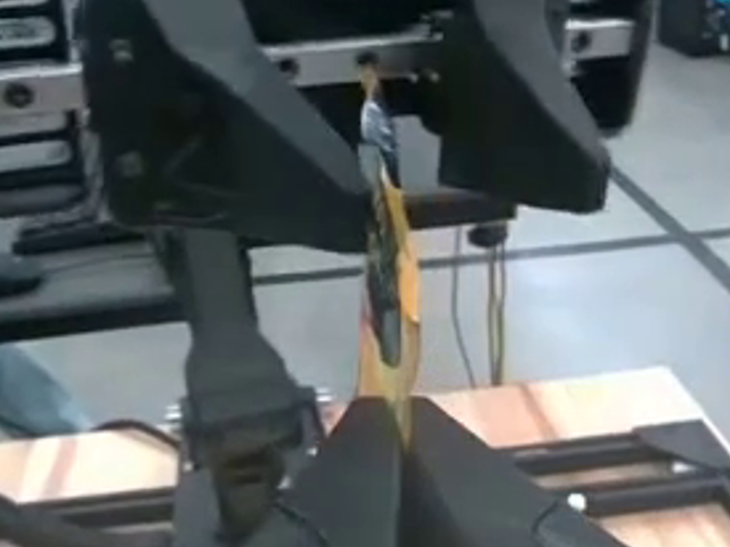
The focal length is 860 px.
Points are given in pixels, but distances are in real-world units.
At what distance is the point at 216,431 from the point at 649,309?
221.5 cm

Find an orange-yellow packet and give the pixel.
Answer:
[386,285]

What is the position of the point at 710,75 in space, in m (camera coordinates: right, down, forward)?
(1.777, -1.022, 4.583)

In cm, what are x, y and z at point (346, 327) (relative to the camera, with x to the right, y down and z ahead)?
(-5.9, 15.9, 250.6)

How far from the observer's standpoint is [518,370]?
235.0cm

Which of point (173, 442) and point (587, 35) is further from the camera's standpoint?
point (173, 442)

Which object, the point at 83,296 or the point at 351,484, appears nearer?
the point at 351,484

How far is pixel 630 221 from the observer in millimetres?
3112

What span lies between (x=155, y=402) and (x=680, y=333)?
1.46m

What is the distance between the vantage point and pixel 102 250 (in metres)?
0.98

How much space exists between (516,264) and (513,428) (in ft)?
7.04

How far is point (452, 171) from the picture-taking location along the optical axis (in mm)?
209

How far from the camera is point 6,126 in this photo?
0.625ft

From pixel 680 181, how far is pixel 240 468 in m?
3.10

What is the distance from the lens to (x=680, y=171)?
3497mm

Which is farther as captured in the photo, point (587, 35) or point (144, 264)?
point (144, 264)

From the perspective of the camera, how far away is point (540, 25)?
0.615ft

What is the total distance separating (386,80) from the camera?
0.22 metres
